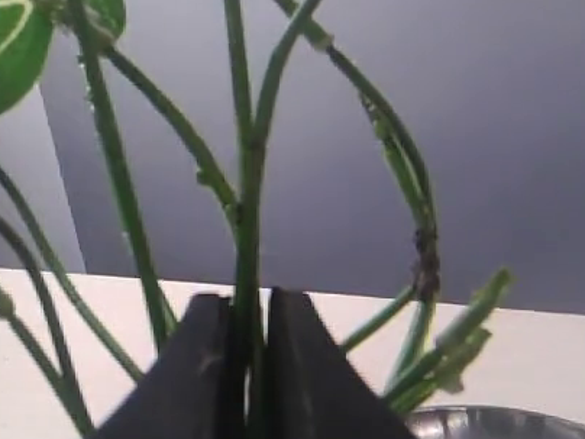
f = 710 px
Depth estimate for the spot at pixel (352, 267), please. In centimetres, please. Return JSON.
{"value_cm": 98.1}
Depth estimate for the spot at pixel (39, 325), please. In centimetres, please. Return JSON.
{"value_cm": 70.1}
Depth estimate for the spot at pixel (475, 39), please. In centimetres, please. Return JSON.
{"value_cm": 81.0}
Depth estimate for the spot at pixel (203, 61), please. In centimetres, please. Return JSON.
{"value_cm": 87.3}
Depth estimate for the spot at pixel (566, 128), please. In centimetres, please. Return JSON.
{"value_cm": 82.1}
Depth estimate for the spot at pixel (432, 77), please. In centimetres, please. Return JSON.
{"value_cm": 84.1}
